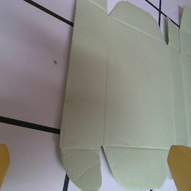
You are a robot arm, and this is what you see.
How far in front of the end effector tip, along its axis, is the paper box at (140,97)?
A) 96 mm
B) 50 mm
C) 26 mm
A)
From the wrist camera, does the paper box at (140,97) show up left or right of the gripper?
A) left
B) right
B)
